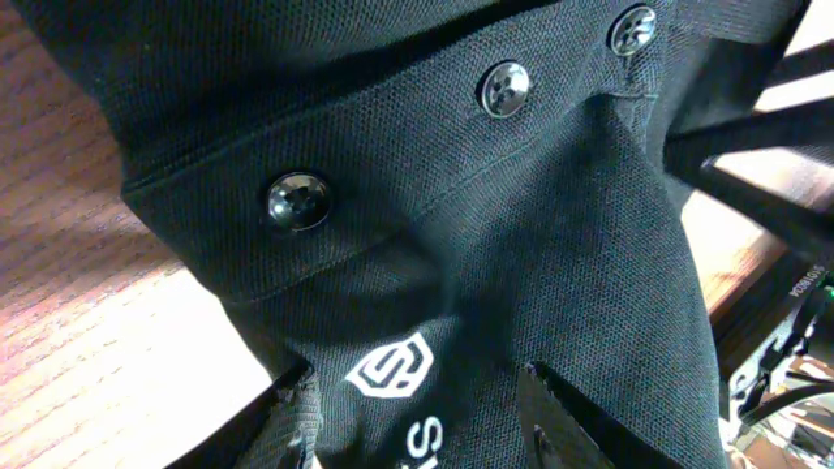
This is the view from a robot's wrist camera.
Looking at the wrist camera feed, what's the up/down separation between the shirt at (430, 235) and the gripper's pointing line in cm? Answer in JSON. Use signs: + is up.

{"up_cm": 3.2}

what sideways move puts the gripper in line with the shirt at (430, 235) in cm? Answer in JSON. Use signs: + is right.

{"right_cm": 0.3}

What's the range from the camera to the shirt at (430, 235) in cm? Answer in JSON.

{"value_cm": 9.1}

